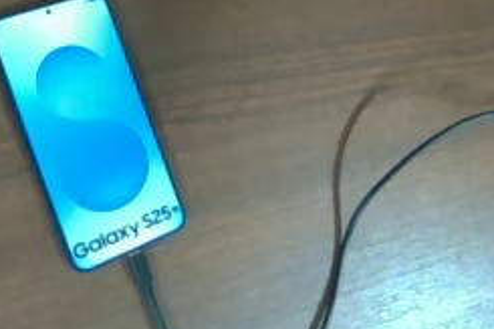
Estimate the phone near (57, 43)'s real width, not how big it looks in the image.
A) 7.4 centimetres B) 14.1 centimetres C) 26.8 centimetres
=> A
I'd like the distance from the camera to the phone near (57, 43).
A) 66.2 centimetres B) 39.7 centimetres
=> B
